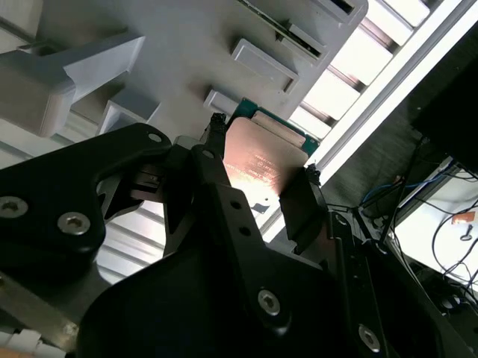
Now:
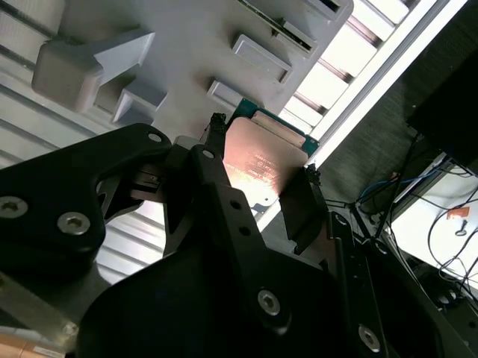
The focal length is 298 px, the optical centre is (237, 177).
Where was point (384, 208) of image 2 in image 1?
[387, 212]
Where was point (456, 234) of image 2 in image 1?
[461, 239]
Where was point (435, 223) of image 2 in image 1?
[439, 228]
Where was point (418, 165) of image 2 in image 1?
[423, 170]
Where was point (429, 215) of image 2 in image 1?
[433, 219]
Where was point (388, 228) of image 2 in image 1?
[391, 233]
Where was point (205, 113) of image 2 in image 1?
[202, 125]
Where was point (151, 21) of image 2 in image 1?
[140, 23]
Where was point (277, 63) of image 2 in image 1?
[282, 71]
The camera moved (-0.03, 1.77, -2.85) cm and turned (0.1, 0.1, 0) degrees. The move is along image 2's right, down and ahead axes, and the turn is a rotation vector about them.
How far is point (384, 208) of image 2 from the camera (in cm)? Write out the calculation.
Same point in image 1: (387, 212)
Lens distortion: small
Without the rotation = (387, 212) rotated by (-0.1, -0.1, 0) degrees = (386, 212)
Shift in y = 212 - 208 = 4 px, too small to triangulate
Depth ≈ 136.0 cm
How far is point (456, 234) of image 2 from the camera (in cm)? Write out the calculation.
Same point in image 1: (461, 239)
Lens distortion: small
Without the rotation = (461, 239) rotated by (-0.1, -0.1, 0) degrees = (460, 239)
Shift in y = 239 - 234 = 5 px, too small to triangulate
Depth ≈ 133.7 cm
